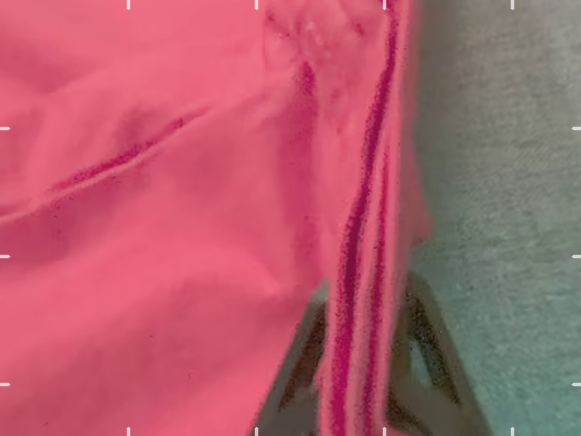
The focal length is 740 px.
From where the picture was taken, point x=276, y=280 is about 4.5 inches away.
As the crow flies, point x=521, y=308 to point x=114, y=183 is 2.8 inches.
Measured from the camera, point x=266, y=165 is 4.8 inches away.
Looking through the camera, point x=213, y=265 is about 4.6 inches away.
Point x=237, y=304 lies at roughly 4.4 inches from the camera.
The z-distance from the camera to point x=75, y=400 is 4.5 inches.
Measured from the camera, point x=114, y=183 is 5.2 inches away.
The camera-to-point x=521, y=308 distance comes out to 4.4 inches.
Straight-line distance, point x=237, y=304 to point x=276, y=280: 0.3 inches.
